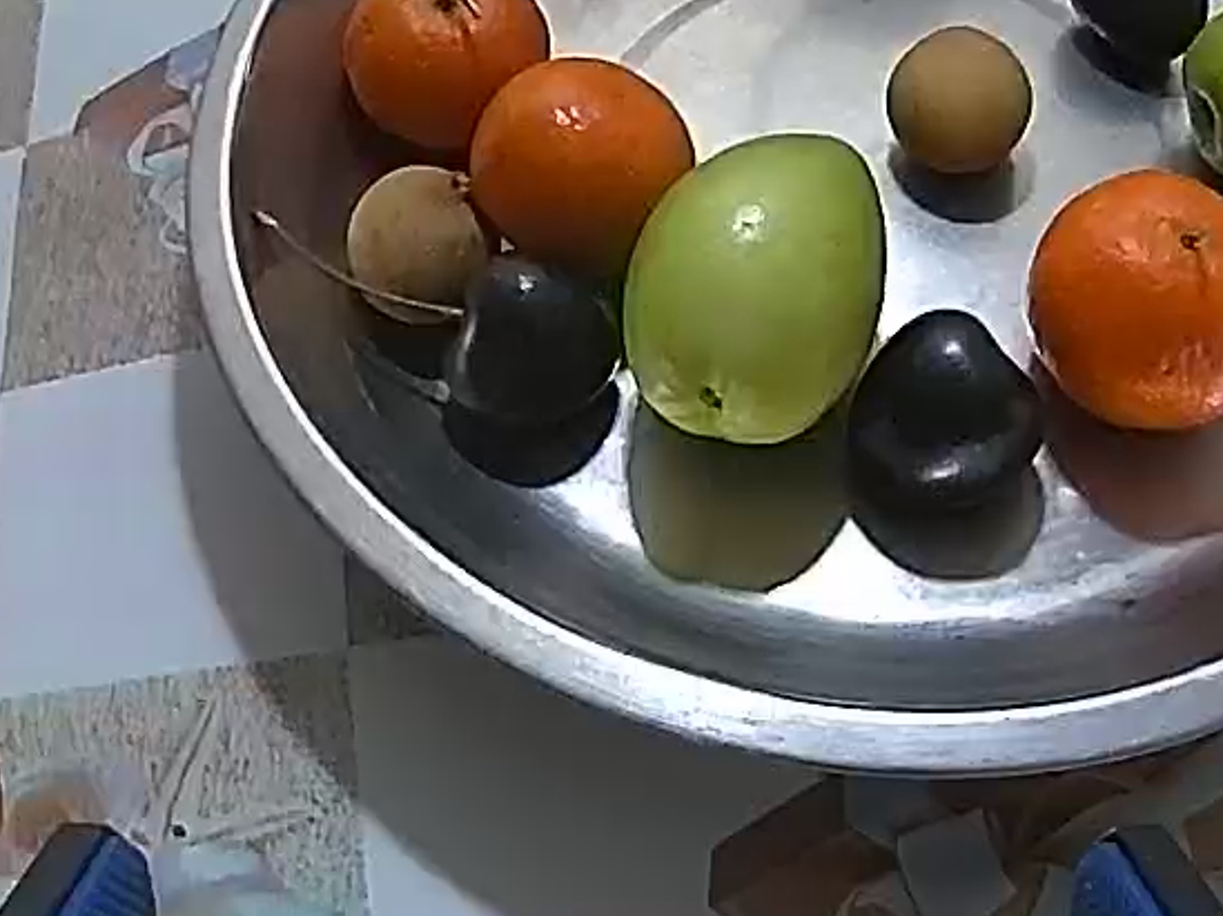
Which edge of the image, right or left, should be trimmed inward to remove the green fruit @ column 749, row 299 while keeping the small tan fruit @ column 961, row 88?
Left
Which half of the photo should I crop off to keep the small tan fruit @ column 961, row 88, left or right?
Left
